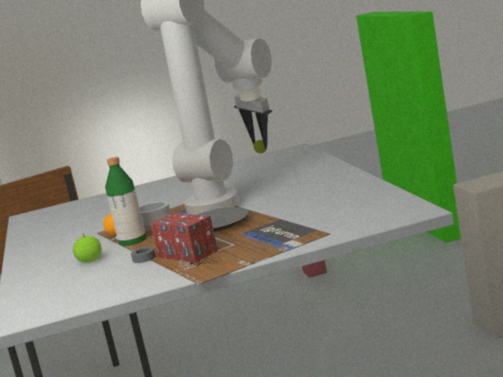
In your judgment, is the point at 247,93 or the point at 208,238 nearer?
the point at 208,238

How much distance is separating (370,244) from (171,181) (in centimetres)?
100.8

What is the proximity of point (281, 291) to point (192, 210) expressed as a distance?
1.794 metres

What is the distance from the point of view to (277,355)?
3304mm

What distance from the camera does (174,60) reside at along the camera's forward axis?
7.027ft

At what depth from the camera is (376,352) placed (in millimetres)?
3164

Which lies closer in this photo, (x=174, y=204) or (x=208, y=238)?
(x=208, y=238)

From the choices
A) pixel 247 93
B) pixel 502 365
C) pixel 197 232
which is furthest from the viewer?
pixel 502 365

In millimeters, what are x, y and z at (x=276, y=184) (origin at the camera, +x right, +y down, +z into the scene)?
(69, -12, 2392)

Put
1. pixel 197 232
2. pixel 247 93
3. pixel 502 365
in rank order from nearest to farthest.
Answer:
pixel 197 232 → pixel 247 93 → pixel 502 365

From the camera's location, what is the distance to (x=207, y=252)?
6.173ft

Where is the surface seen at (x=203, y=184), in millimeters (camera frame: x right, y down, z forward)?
(-123, -11, 2207)

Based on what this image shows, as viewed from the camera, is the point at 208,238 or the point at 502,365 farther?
the point at 502,365

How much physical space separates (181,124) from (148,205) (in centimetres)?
23.5

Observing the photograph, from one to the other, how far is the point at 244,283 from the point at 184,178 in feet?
6.453

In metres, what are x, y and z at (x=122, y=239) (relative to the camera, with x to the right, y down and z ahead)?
(-0.315, 0.123, 2.085)

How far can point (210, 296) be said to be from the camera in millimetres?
4057

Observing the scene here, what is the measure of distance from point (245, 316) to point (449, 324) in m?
0.914

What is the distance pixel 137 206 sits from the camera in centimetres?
208.7

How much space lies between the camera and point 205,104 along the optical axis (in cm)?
218.1

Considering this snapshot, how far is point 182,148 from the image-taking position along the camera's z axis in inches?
87.25

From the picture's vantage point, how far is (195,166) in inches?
85.96

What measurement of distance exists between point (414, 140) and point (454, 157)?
61.12 inches
